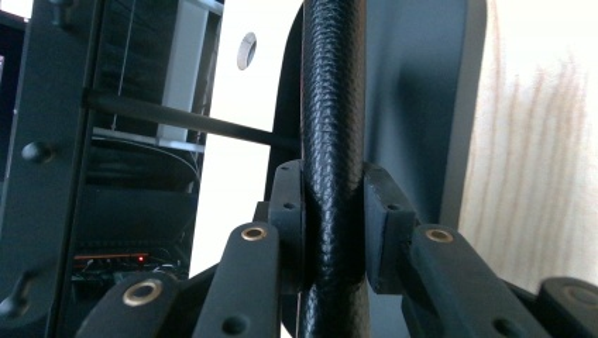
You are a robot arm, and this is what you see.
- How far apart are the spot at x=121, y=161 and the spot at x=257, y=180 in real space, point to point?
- 1.39 m
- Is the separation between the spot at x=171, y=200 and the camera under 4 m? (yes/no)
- yes
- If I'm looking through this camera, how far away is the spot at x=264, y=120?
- 0.34 m
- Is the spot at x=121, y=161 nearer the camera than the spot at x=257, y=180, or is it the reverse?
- the spot at x=257, y=180
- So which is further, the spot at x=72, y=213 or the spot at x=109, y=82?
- the spot at x=109, y=82
